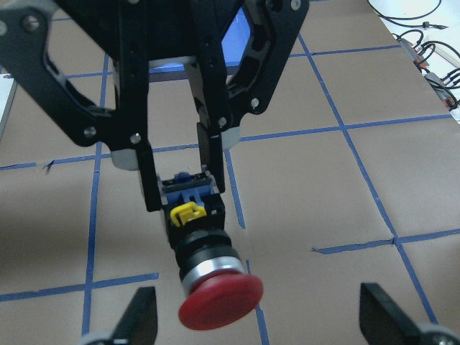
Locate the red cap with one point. (219, 308)
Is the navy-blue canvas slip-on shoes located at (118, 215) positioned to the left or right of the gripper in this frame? No navy-blue canvas slip-on shoes in this image.
